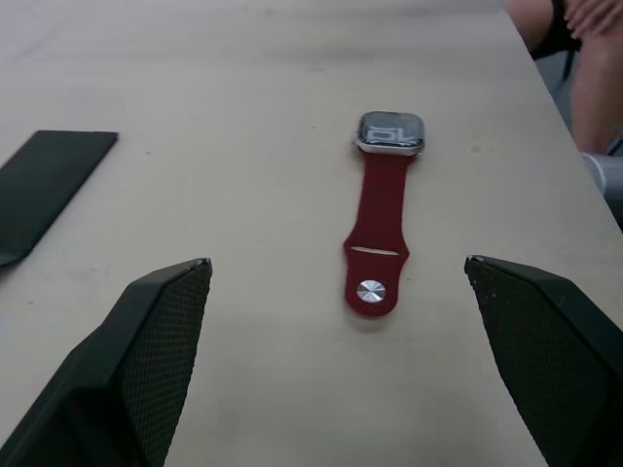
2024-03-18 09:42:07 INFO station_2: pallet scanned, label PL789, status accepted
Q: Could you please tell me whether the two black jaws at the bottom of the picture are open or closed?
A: The jaws are open, with a wide gap between them.
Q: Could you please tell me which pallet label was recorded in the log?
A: The recorded pallet label is PL789.
Q: Estimate the distance between the camera and the attached strap at pixel <383, 195>. (in centimetres) Use a full sentence.
A: The picture puts the attached strap at pixel <383, 195> at a depth of 17.7 centimeters.
Q: Estimate the distance between the camera and the surface at <550, 384>. (in centimetres) Use a full sentence.
A: From where the picture was taken, the surface at <550, 384> is about 6.9 centimeters away.
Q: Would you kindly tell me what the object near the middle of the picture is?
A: A smartwatch with a dark red band
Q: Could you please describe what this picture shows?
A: A smartwatch with a dark red band lies on a pale tabletop between two black gripper jaws, with a flat black object at the left and part of a person at the upper right.
